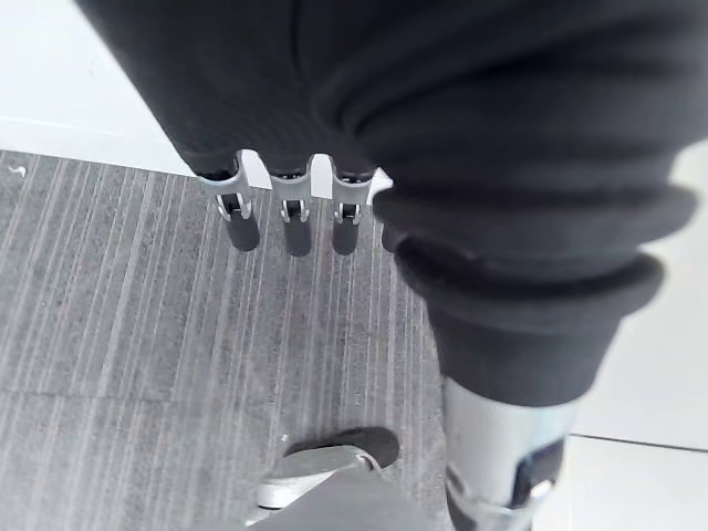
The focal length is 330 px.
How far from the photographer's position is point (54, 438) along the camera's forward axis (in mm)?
430

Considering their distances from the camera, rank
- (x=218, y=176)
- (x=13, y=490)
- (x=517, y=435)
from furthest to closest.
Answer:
(x=13, y=490) > (x=218, y=176) > (x=517, y=435)

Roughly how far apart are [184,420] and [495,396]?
510 millimetres

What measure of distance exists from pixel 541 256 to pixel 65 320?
0.595m

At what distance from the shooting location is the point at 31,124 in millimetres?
480

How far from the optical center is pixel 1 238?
0.463 meters

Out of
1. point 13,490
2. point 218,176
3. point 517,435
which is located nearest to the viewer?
point 517,435

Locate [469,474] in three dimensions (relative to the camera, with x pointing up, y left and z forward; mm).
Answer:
(-45, -24, 75)

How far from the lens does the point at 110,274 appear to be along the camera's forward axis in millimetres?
473

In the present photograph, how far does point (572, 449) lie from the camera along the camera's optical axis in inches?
22.06

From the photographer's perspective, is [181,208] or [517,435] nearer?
[517,435]

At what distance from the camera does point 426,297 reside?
0.065 metres

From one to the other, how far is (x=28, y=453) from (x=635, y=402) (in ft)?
2.646

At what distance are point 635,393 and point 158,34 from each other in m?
0.610

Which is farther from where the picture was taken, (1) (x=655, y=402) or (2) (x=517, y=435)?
(1) (x=655, y=402)

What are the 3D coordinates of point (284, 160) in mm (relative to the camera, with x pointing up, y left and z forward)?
(45, 31, 131)

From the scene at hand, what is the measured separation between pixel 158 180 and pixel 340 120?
21.90 inches

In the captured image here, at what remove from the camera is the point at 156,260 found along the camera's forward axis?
48.6cm

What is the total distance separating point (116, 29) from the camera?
0.060 m

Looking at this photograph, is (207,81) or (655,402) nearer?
(207,81)

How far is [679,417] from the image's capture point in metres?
0.400

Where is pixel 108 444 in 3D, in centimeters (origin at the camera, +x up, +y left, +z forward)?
(-22.4, 33.6, 44.0)

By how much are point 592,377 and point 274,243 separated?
49.6cm
